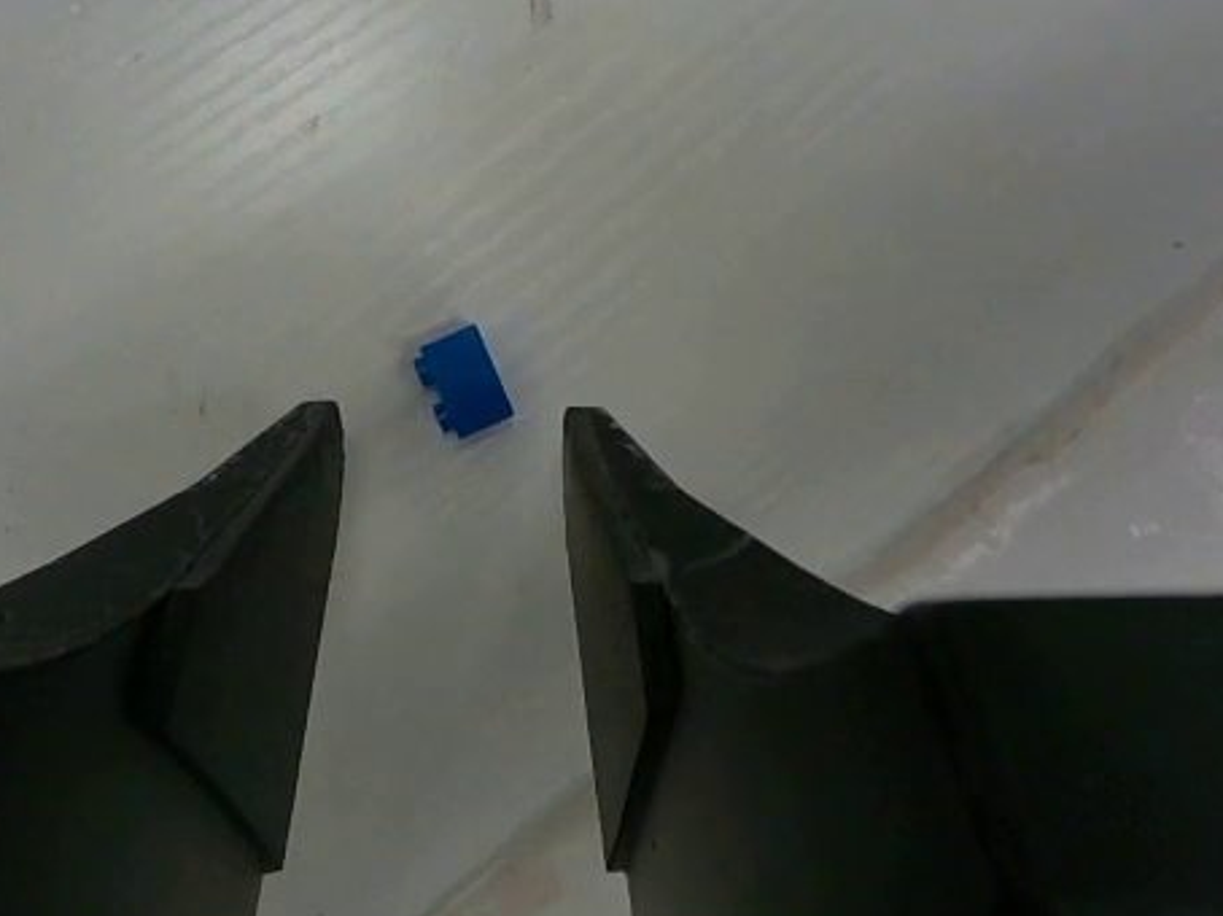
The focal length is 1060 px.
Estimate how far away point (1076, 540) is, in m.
0.180
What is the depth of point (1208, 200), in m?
0.187
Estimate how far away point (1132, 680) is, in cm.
3.2
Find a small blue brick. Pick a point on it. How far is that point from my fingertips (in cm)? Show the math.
Where the fingertips would meet: pixel (466, 429), depth ~ 14.9 cm
Small blue brick: pixel (456, 367), depth ~ 16.6 cm
Forward = object depth - fingertip depth = 16.6 - 14.9 = 1.7 cm
Right of the fingertips ~ -0.2 cm
Down from the fingertips ~ -0.8 cm
Straight-line distance = sqrt(forward**2 + right**2 + down**2) = sqrt(1.7**2 + (-0.2)**2 + (-0.8)**2) = 1.9 cm
